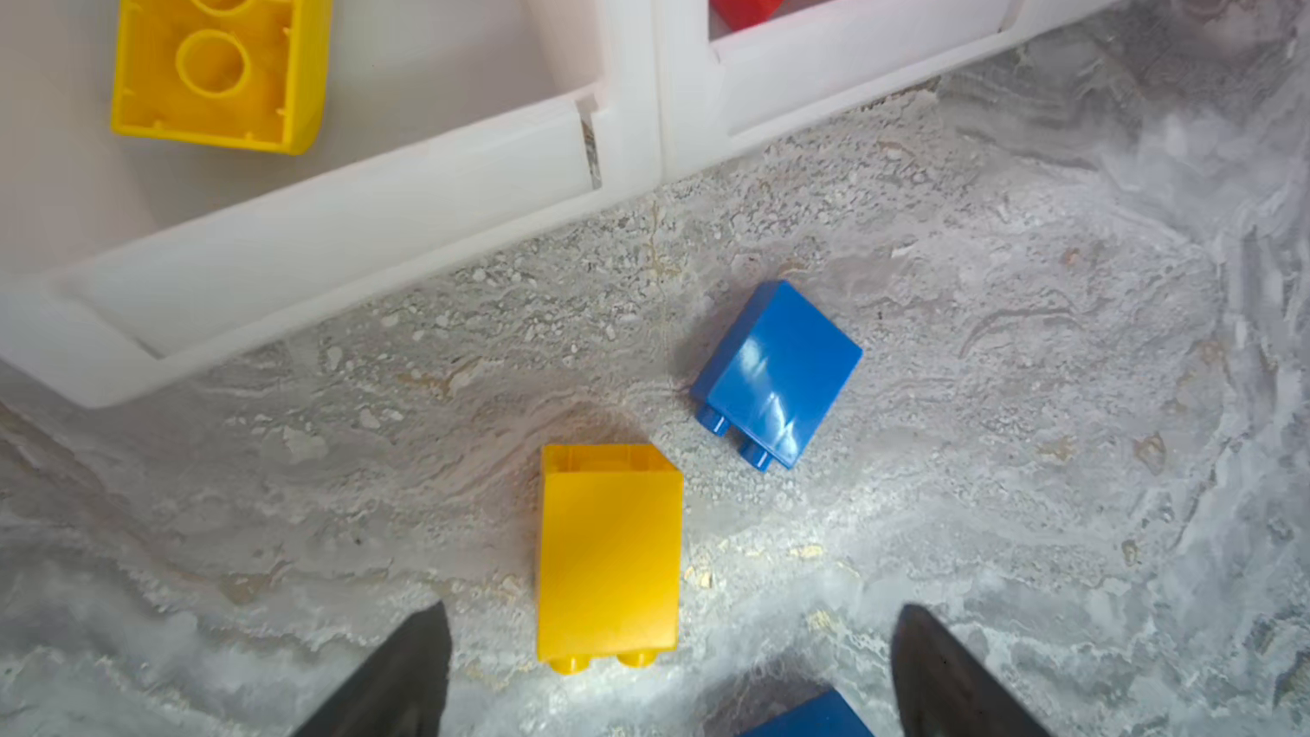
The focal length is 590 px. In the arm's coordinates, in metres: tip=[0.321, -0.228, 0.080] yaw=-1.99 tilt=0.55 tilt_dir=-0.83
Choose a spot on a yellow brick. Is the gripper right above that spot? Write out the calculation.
Yellow brick: at (609, 551)
Spot straight below the gripper: (623, 550)
Offset right in the picture ≈ -0.004 m
Offset up in the picture ≈ 0.001 m
Picture right, in the arm's axes = (cos(yaw), sin(yaw)) = (cos(-1.99), sin(-1.99)) = (-0.407, -0.913)
Picture up, in the arm's axes = (-sin(yaw), cos(yaw)) = (0.913, -0.407)
Move = offset right × picture right + offset up × picture up = -0.004 × (-0.407, -0.913) + 0.001 × (0.913, -0.407) = (0.003, 0.003) m
New position = tip + move = (0.321, -0.228) + (0.003, 0.003) = (0.324, -0.225) m
Distance to move = √(0.003² + 0.003²) = 0.004 m
Lined up (within 0.02 m)? 0.004 < 0.02, so yes
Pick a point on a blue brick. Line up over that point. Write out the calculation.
Blue brick: at (777, 371)
Spot straight below the gripper: (623, 550)
Offset right in the picture ≈ 0.044 m
Offset up in the picture ≈ 0.036 m
Picture right, in the arm's axes = (cos(yaw), sin(yaw)) = (cos(-1.99), sin(-1.99)) = (-0.407, -0.913)
Picture up, in the arm's axes = (-sin(yaw), cos(yaw)) = (0.913, -0.407)
Move = offset right × picture right + offset up × picture up = 0.044 × (-0.407, -0.913) + 0.036 × (0.913, -0.407) = (0.015, -0.055) m
New position = tip + move = (0.321, -0.228) + (0.015, -0.055) = (0.336, -0.283) m
Distance to move = √(0.015² + (-0.055)²) = 0.057 m
Lined up to begin with (within 0.02 m)? 0.057 ≥ 0.02, so no
